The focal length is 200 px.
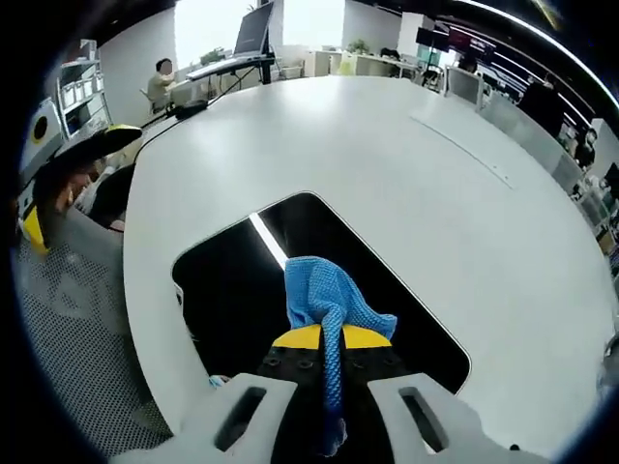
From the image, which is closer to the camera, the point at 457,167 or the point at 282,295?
the point at 282,295

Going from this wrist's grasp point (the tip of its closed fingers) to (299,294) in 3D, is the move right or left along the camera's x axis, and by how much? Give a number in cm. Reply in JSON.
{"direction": "left", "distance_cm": 2.6}

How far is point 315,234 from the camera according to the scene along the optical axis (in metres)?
0.173

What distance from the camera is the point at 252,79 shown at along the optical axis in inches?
81.18

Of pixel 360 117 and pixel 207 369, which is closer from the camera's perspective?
pixel 207 369

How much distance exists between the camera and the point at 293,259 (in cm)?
14.3

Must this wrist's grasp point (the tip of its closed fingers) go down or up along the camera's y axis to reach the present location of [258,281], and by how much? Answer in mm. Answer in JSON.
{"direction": "up", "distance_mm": 20}

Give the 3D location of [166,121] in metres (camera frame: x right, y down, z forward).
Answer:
(-0.461, -0.338, 0.404)

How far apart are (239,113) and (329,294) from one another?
43.2 cm

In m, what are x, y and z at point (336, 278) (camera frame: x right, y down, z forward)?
(0.009, 0.028, 0.127)

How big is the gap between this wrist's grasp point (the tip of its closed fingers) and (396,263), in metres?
0.069

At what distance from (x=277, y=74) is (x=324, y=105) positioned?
4588 millimetres

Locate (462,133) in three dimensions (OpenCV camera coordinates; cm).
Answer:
(36.0, -25.9, 38.5)

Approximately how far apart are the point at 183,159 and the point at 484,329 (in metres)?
0.439

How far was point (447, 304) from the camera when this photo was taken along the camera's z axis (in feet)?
0.461

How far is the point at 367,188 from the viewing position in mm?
217

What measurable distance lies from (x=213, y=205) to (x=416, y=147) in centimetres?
31.0

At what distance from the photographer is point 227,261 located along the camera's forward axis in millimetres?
154

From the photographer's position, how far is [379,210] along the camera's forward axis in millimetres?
199

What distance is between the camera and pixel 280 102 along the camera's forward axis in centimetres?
39.9

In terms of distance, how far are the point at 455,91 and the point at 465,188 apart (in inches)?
75.40

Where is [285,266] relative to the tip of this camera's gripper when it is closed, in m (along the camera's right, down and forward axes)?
(-0.037, -0.033, 0.015)

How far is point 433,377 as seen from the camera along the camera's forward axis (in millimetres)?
102

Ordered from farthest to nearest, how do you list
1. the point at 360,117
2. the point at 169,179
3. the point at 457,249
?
the point at 360,117
the point at 169,179
the point at 457,249

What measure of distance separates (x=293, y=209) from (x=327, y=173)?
7.1cm

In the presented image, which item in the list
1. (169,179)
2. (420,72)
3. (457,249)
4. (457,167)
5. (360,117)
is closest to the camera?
(457,249)

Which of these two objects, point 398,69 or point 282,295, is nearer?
point 282,295
